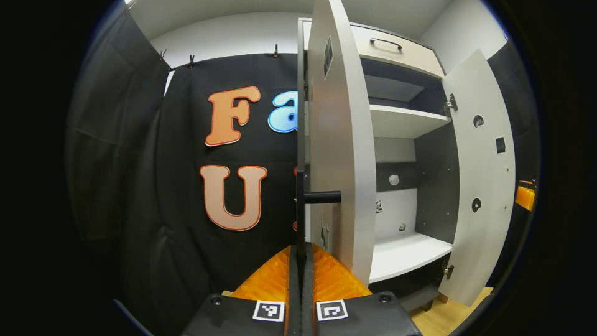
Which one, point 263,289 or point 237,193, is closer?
point 263,289

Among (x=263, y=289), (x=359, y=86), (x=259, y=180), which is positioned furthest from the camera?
(x=259, y=180)

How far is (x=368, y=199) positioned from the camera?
10.6cm

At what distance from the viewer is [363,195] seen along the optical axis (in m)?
0.107

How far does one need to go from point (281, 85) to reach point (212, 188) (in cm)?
44.9

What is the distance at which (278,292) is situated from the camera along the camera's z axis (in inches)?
3.05

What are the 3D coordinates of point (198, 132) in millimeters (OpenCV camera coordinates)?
(-346, -137, 614)

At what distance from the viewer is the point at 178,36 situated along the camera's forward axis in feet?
3.447

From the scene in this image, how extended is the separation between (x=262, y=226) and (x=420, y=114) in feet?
1.760

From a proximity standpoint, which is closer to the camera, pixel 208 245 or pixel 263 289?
pixel 263 289

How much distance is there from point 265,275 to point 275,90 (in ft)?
2.082

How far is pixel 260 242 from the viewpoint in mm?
584

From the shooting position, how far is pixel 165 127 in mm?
623

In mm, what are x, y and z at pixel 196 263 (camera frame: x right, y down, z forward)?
(-393, 426, 610)

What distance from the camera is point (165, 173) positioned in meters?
0.617

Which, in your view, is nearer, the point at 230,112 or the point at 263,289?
the point at 263,289

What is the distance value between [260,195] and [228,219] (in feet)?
0.476

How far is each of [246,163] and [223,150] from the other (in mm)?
94

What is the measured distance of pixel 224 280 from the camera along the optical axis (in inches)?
23.39

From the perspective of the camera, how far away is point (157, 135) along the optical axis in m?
0.627

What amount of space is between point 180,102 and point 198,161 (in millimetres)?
289

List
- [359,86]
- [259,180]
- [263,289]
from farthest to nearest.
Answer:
[259,180] > [359,86] > [263,289]

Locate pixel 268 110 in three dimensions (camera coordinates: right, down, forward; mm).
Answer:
(-95, -209, 606)
